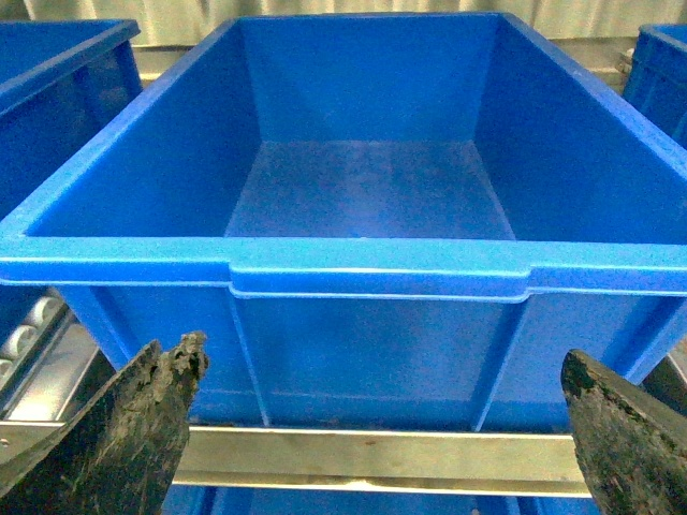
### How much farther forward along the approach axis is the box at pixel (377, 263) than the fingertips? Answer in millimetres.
Approx. 66 millimetres

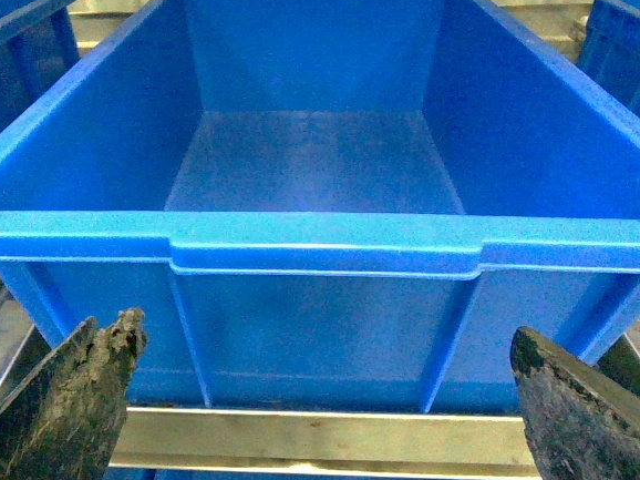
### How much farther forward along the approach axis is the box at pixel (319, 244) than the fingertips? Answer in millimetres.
Approx. 61 millimetres

